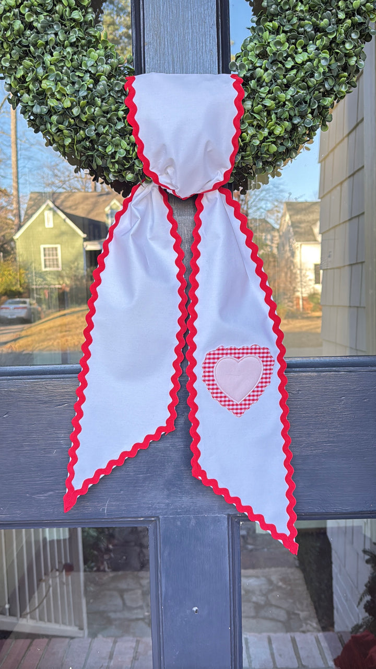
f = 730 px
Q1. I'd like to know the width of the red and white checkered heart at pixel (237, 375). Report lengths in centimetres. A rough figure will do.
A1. 10 cm

